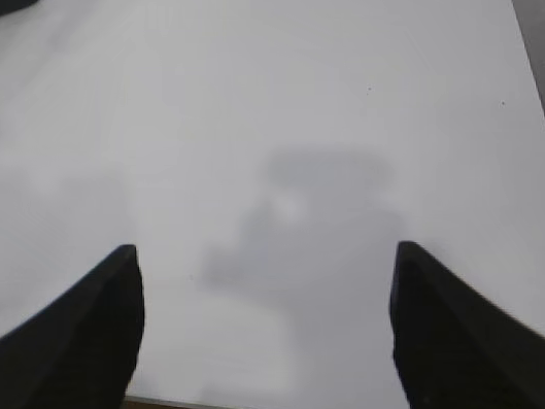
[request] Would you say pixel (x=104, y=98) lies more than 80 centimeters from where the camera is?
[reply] nope
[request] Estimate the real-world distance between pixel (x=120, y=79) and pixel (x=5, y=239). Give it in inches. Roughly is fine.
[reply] approx. 7 inches
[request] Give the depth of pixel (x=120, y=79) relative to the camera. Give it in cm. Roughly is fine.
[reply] approx. 44 centimeters
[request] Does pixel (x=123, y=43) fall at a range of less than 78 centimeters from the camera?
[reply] yep
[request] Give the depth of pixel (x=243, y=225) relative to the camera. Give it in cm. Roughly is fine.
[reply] approx. 39 centimeters
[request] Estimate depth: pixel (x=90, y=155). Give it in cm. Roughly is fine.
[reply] approx. 40 centimeters
